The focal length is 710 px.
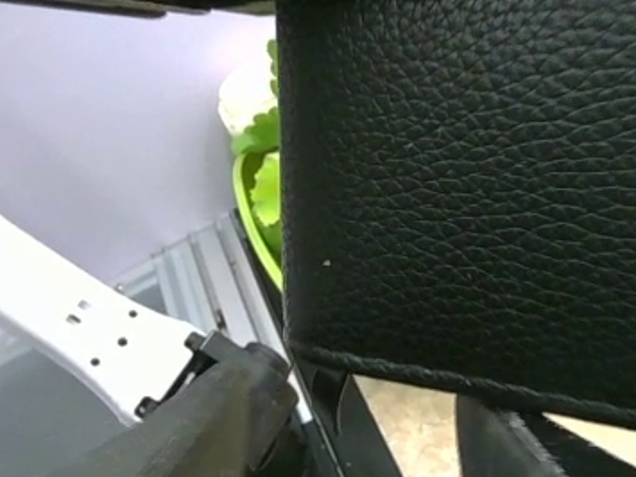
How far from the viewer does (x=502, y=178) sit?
0.336 feet

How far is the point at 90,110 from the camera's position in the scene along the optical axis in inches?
24.26

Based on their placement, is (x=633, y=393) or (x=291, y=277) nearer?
(x=633, y=393)

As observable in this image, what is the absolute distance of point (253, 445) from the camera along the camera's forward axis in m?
0.398

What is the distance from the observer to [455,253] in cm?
10.7

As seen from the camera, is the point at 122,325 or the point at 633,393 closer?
the point at 633,393

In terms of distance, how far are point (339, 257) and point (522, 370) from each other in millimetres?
34

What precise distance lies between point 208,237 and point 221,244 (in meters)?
0.020

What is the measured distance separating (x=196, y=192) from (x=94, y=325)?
1.029ft

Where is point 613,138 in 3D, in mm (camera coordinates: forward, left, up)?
(94, -40, 13)

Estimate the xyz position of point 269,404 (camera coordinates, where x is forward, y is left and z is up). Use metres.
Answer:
(0.408, 0.028, -0.097)

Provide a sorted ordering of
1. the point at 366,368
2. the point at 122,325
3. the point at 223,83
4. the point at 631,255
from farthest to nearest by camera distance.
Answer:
1. the point at 223,83
2. the point at 122,325
3. the point at 366,368
4. the point at 631,255

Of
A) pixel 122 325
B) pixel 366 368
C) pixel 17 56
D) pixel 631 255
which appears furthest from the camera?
pixel 17 56

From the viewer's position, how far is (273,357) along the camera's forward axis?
0.427 metres

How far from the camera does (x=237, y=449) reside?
13.3 centimetres

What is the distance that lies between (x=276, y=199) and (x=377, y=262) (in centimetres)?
43.4

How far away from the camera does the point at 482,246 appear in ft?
0.346

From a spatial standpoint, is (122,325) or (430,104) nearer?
(430,104)

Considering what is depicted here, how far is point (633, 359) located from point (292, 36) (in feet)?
0.235

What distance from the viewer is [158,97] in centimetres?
62.9

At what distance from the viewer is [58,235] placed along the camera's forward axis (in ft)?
2.244

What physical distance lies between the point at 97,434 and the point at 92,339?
0.758 ft

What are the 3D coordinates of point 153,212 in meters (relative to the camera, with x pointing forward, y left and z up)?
(0.701, 0.160, 0.024)
